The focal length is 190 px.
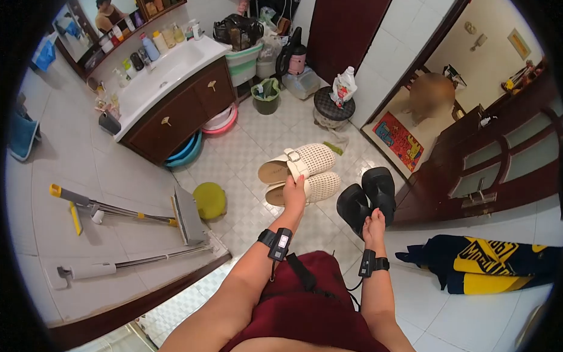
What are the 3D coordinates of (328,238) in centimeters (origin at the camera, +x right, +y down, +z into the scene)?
(35.2, 46.7, 130.9)

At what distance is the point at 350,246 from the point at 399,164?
0.859 metres

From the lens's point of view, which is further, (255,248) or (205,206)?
(205,206)

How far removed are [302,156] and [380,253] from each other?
354 mm

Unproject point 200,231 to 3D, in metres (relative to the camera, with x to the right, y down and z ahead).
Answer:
(-0.424, 0.287, 0.880)

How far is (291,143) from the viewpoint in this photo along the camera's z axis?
1.540 meters

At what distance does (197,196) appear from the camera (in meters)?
1.315

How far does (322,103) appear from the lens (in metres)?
1.285

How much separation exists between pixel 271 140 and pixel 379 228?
1.222 m

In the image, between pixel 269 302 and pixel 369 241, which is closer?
pixel 269 302

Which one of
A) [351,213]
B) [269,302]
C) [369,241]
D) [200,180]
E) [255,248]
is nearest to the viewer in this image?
[269,302]

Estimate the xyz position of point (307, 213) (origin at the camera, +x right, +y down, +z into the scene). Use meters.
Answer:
(0.197, 0.291, 1.410)

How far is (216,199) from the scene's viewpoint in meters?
1.325

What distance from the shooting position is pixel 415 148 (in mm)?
1472

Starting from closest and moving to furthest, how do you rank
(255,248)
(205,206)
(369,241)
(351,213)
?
(255,248), (369,241), (351,213), (205,206)

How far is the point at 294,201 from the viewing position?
46.4cm

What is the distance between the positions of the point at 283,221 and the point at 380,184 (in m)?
0.335

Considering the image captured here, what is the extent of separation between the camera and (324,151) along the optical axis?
0.559 meters

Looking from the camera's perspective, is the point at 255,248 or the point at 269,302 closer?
the point at 269,302

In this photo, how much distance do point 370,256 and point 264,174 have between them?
38.5cm

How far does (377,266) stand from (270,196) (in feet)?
1.252

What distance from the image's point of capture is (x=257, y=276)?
1.142 feet

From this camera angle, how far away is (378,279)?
0.353 meters
